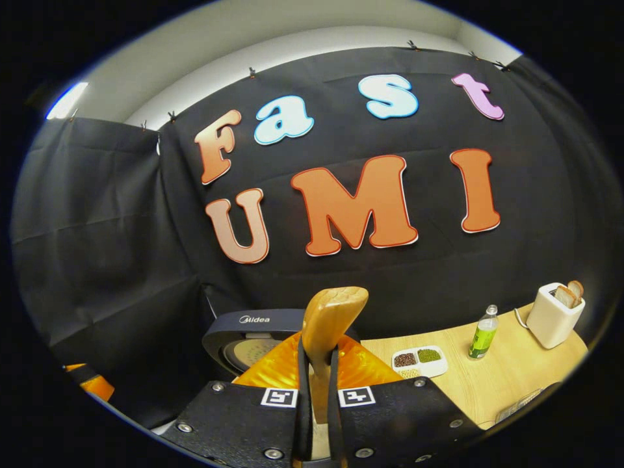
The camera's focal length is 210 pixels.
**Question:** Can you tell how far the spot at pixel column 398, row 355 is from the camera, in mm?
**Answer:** Somewhere near 514 mm.

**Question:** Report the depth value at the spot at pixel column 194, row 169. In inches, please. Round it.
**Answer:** 31 in or so.

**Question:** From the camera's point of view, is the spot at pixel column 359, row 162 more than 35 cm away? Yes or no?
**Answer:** yes

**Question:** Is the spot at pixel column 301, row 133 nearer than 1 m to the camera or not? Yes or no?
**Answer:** yes

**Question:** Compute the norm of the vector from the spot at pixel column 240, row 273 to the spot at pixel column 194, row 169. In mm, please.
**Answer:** It's about 584 mm.

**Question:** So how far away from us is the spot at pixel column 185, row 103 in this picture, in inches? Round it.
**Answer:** Its depth is about 30 in.

